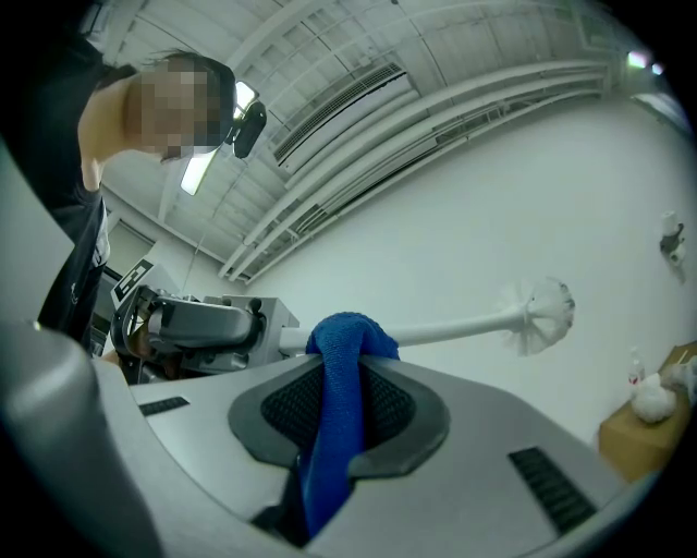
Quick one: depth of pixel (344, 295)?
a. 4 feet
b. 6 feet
a.
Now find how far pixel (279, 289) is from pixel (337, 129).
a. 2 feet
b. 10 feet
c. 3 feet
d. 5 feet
d.
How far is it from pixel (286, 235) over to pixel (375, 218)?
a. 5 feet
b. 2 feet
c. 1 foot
a.
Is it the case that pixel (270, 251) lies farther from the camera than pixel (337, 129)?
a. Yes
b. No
a.
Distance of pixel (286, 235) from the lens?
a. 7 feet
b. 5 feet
a.
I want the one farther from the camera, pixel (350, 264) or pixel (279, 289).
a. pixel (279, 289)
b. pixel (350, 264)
a.
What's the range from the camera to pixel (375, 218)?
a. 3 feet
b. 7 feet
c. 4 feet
c.
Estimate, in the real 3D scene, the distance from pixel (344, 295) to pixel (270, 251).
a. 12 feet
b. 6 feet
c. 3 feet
b.
